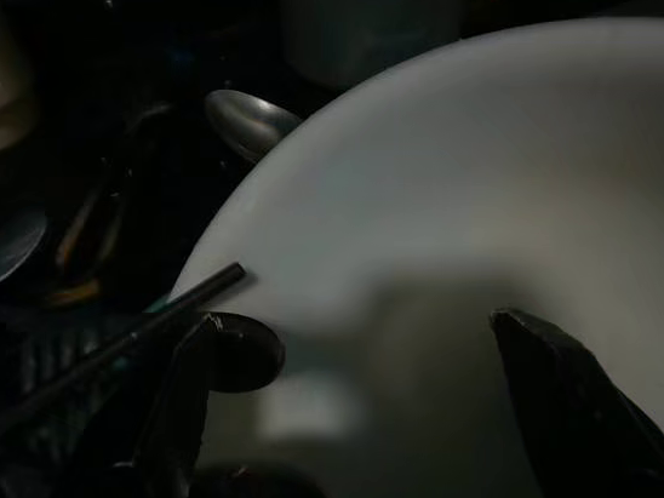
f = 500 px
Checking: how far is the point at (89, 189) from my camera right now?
Roughly 24.1 cm.
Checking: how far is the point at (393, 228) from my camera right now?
Roughly 12.2 cm.
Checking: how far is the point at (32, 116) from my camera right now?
Roughly 28.2 cm.
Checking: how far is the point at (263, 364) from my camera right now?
Roughly 10.7 cm.
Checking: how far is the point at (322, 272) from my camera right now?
Roughly 12.1 cm.
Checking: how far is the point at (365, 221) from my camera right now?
Roughly 12.0 cm.
